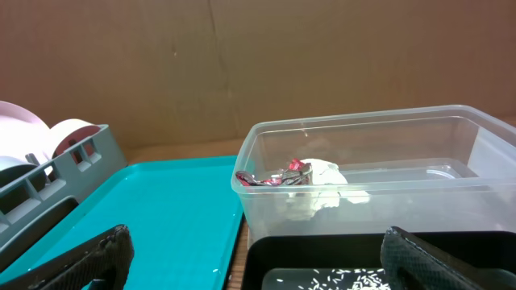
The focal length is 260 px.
<question>Relative to where the hand is now, is the teal tray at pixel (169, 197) left or right?
(A) left (B) right</question>
<answer>A</answer>
<question>What's the forward offset of the teal tray from the fingertips along the tool axis?
(A) 30.4 cm (B) 53.6 cm (C) 17.3 cm</question>
<answer>A</answer>
